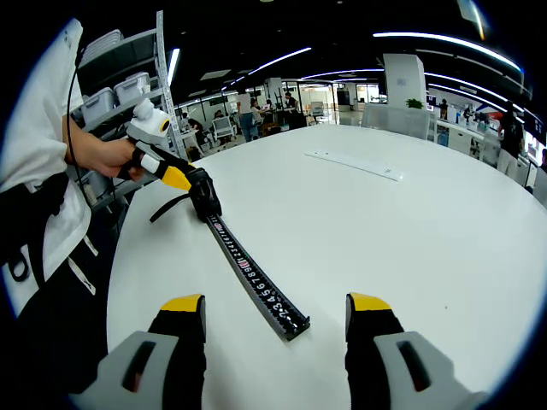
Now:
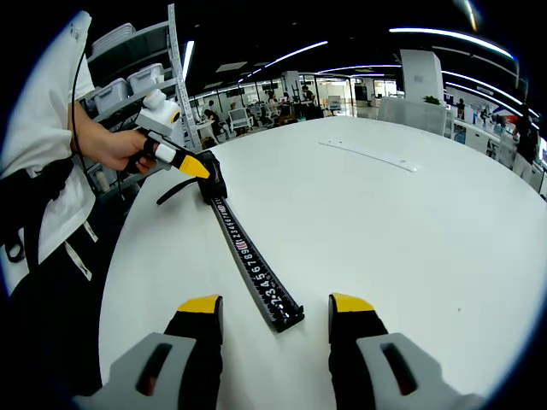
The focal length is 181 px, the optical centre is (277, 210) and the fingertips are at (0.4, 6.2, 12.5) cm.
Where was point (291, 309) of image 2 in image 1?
[298, 319]
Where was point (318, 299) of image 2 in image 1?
[320, 310]
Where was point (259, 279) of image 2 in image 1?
[265, 295]
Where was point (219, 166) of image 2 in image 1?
[212, 183]
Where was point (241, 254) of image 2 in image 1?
[244, 272]
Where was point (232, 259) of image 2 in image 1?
[236, 277]
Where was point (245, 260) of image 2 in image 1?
[249, 278]
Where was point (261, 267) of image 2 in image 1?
[265, 284]
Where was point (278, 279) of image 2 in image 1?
[283, 294]
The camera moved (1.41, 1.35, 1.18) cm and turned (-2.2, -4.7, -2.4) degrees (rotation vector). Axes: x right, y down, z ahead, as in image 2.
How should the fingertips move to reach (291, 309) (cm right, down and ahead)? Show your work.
In image 1: (298, 319)
Lens distortion: noticeable, but triangulation still works here
Without the rotation = (298, 319) rotated by (2.2, 4.7, 2.4) degrees = (308, 312)
Disparity in x = 308 - 291 = 17 px
Pixels from centre = 308 - 277 = 31 px
Depth = (focal length * move right - pixels from centre * move ahead) / disparity = (181 * 1.41 - 31 * 1.18) / 17 = (255.21 - 36.58) / 17 = 218.63 / 17 = 12.9 cm
Right of the camera ≈ 1.1 cm
Down from the camera ≈ 7.9 cm
From the fingertips = (right, down, depth) - fingertips = (1.1, 7.9, 12.9) - (0.4, 6.2, 12.5) = (0.7, 1.7, 0.4) cm
Is that point where the fingertips would close? maybe
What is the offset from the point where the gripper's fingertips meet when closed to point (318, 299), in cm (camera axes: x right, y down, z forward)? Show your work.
In image 1: (320, 310)
Lens distortion: too large to triangulate
Depth by eye ≈ 13.5 cm
Right of the camera ≈ 3.4 cm
Down from the camera ≈ 7.4 cm
From the fingertips = (right, down, depth) - fingertips = (3.4, 7.4, 13.5) - (0.4, 6.2, 12.5) = (3.0, 1.2, 1.0) cm
Is that point where the fingertips would close? maybe
